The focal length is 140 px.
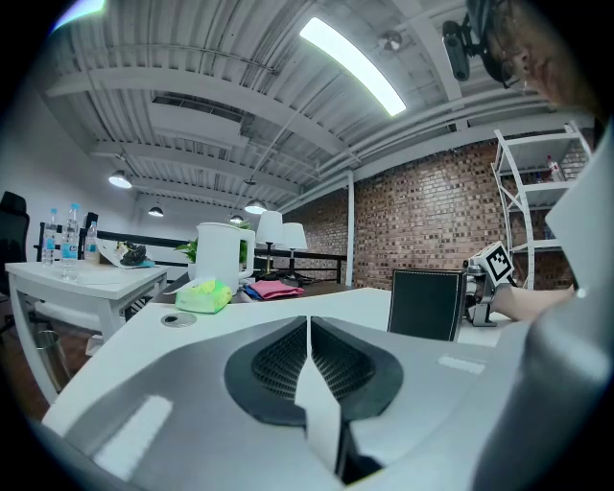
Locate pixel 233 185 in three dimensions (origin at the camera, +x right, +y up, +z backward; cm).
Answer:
(-231.5, 189.9, -413.6)

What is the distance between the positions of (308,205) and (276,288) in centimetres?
352.1

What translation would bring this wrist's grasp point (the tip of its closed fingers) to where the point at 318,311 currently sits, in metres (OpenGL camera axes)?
(0.024, -0.115, -0.240)

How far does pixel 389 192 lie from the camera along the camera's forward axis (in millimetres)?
2002

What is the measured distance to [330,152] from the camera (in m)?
2.304

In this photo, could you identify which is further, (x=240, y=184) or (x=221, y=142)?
(x=240, y=184)

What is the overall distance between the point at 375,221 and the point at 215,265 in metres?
2.302

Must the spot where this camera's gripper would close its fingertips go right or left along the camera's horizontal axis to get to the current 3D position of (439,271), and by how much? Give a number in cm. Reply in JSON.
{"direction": "right", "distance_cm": 14.4}

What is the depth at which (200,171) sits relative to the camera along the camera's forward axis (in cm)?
314.4

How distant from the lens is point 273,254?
1.568 metres

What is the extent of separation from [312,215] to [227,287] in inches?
134.04

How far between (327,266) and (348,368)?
2923mm

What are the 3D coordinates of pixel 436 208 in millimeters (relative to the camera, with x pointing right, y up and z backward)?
(1631, 462, -1439)

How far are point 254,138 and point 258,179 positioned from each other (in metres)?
1.253

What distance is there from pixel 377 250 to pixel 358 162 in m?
1.643

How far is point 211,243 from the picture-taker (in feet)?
1.269

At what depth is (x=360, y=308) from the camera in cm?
37.7

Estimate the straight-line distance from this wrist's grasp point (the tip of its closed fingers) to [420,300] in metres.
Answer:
0.139

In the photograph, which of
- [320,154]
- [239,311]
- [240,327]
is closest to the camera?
[240,327]

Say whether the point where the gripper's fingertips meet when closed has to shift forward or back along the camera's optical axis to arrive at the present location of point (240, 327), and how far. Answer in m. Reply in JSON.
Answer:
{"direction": "forward", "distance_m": 0.119}

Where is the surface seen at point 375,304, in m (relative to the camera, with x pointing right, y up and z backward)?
(0.215, -0.185, -0.407)

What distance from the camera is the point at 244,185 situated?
404.1 centimetres

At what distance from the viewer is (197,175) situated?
130.56 inches

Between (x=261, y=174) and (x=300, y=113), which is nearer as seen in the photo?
(x=300, y=113)

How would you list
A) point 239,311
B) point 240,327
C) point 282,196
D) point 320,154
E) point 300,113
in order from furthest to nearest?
point 282,196 > point 320,154 > point 300,113 > point 239,311 > point 240,327

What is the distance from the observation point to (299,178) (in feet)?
12.399

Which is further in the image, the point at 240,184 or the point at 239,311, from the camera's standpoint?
the point at 240,184
